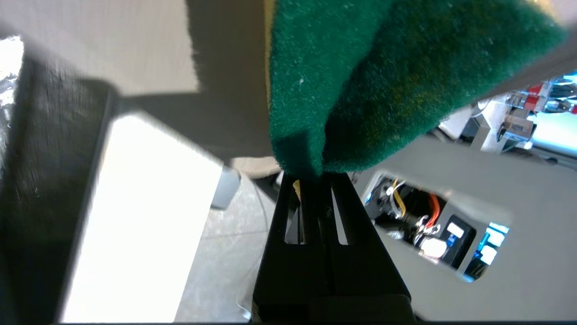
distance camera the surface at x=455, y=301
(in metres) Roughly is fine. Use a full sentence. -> The z-distance from the camera to the surface at x=455, y=301 is 0.22 metres.
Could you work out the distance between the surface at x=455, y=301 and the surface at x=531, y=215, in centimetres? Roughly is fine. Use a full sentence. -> The vector from the surface at x=455, y=301 to the surface at x=531, y=215 has a length of 8 centimetres.
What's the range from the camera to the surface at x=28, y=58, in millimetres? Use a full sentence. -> Measured from the camera, the surface at x=28, y=58 is 153 millimetres away.
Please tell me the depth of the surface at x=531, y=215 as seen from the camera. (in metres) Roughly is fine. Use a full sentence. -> Along the camera's viewing axis, the surface at x=531, y=215 is 0.20 metres out.
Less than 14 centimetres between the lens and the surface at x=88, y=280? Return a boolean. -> False
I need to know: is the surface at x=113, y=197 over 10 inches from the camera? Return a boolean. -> False
